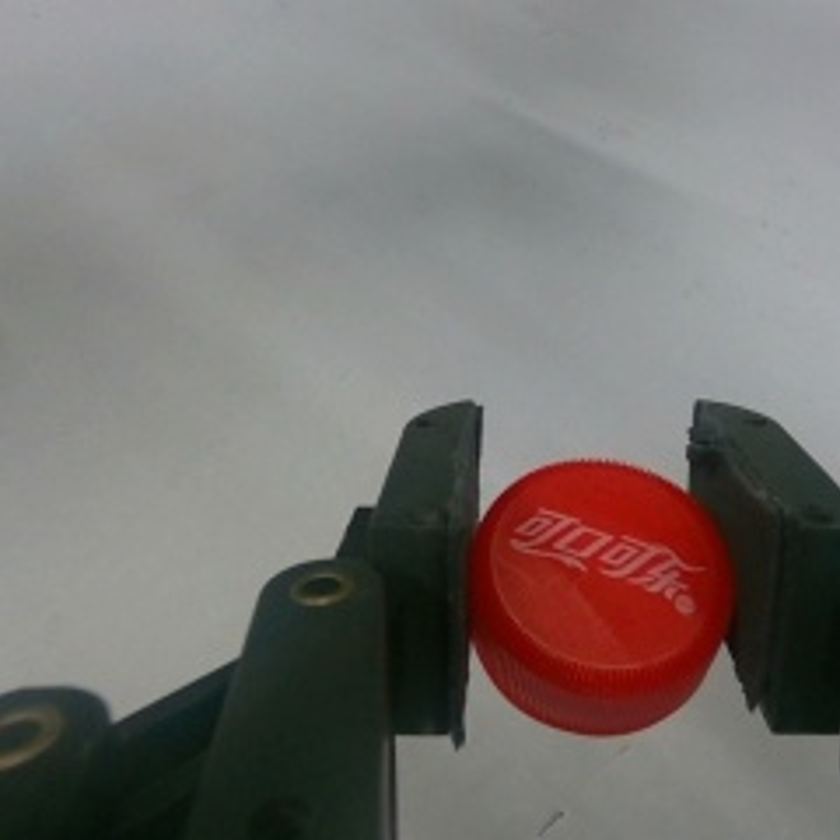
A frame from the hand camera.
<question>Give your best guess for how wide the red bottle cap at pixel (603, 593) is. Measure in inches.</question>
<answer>Approximately 1.1 inches.</answer>
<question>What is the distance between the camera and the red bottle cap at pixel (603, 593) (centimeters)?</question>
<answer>The red bottle cap at pixel (603, 593) sits about 8.0 centimeters away.</answer>
